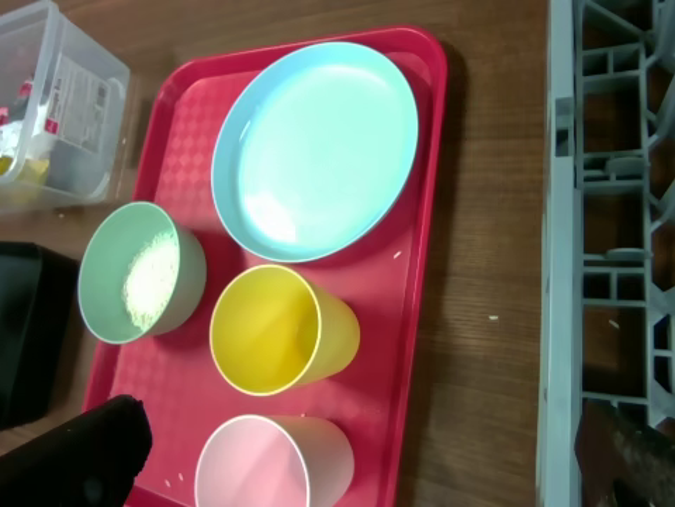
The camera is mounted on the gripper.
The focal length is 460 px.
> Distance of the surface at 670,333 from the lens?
approximately 23.4 cm
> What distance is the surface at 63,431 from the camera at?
approximately 7.6 cm
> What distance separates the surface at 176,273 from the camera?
approximately 35.2 cm
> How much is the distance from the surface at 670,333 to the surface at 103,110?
approximately 52.2 cm
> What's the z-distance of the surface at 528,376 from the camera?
approximately 27.5 cm
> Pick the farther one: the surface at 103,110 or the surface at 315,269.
the surface at 103,110
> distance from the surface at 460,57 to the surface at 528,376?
approximately 23.8 cm
